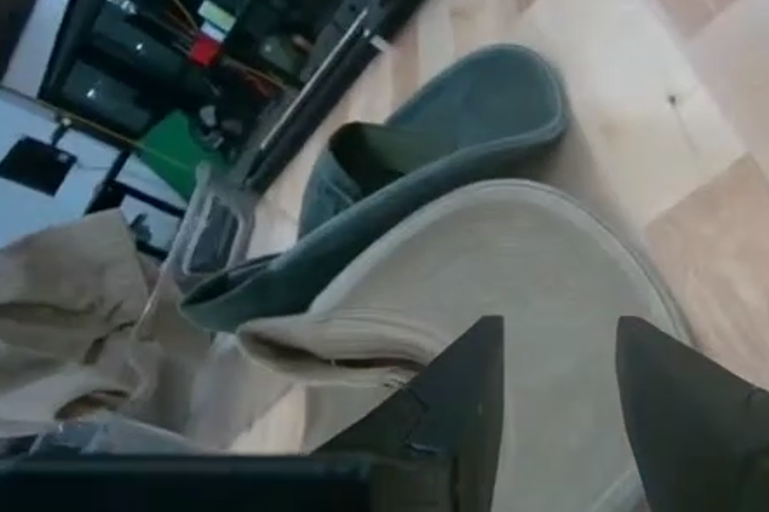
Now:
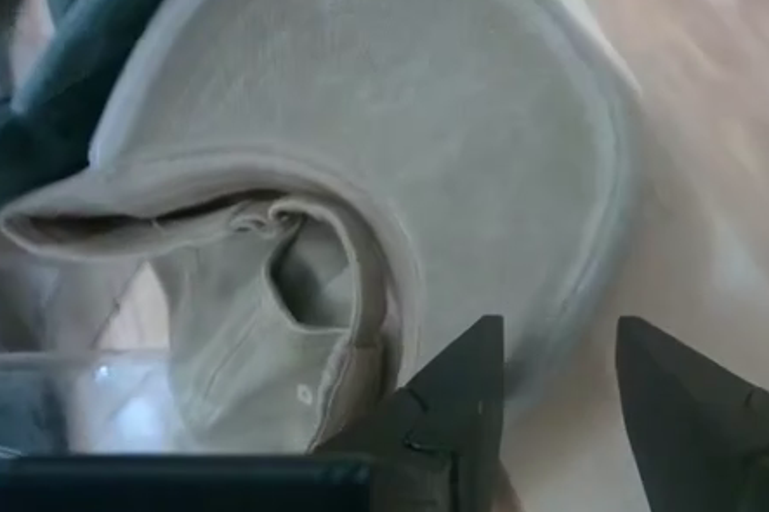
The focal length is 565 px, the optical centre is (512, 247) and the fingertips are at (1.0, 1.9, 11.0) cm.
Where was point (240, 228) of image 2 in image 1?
[386, 384]
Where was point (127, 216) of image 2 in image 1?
[312, 353]
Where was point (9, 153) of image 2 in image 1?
[256, 293]
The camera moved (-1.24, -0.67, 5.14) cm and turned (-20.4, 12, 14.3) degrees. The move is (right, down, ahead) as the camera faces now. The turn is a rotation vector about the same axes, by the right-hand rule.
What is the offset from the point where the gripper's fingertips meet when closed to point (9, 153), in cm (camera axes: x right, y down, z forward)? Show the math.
In image 1: (256, 293)
Lens distortion: small
Corrected for the turn = (256, 293) rotated by (20.4, -12, -14.3) degrees = (87, 171)
Disparity in x = 87 − 9 = 78 px
Pixels from centre = 87 − 512 = -425 px
Depth = (focal length × move right − pixels from centre × move ahead) ÷ disparity = (565 × (-1.24) − (-425) × 5.14) ÷ 78 = (-700.6 − (-2184.5)) ÷ 78 = 1483.9 ÷ 78 = 19.0 cm
Right of the camera ≈ -17.2 cm
Down from the camera ≈ -3.2 cm
Offset = (right, down, depth) − fingertips = (-17.2, -3.2, 19.0) − (1.0, 1.9, 11.0) = (-18.2, -5.1, 8.0) cm
Would the fingertips close on that exact spot? no
